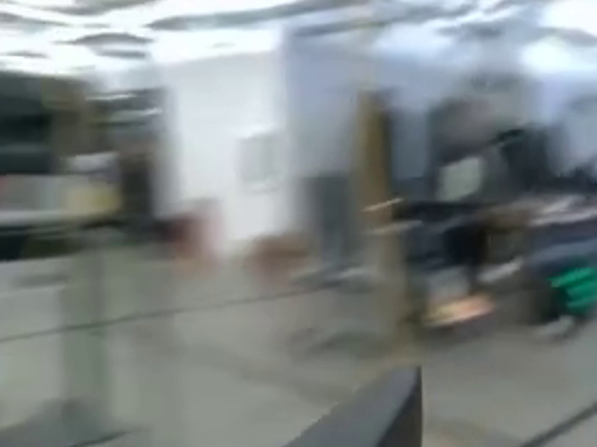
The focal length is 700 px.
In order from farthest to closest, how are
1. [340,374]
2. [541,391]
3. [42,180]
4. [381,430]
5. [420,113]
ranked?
[420,113], [340,374], [541,391], [42,180], [381,430]

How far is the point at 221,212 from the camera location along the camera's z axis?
5.325m

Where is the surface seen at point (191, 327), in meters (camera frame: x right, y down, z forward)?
(-0.655, 0.676, 4.762)

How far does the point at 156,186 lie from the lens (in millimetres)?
5386

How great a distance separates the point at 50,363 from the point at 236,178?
202.4 centimetres

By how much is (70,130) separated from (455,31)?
118.89 inches

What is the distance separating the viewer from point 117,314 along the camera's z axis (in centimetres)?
494.7

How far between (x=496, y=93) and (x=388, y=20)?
90.4cm

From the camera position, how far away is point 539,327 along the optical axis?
14.645ft

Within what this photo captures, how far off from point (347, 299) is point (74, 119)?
258.4cm

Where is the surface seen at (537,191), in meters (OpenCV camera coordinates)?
(1.630, -0.229, 4.604)

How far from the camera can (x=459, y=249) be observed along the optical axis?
4.552 metres

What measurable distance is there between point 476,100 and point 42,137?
3.087 meters

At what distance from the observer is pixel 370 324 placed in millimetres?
4559

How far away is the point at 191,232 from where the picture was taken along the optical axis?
5398 millimetres

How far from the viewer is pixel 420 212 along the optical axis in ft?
14.830

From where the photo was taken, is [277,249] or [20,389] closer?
[20,389]

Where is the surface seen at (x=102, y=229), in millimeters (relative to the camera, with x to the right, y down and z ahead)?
(-680, 29, 2762)

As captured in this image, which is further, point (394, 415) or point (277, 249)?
point (277, 249)

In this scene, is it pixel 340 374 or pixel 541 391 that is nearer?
pixel 541 391

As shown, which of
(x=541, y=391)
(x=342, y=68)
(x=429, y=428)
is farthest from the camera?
(x=342, y=68)

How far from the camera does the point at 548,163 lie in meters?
4.635

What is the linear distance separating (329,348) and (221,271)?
136.1 cm
